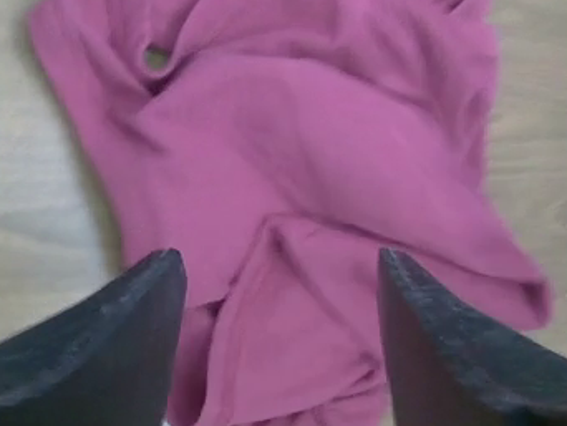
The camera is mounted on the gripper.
- Find: distance between gripper tips and the cloth near (305, 133). Roughly is fine.
- Roughly 172 millimeters.
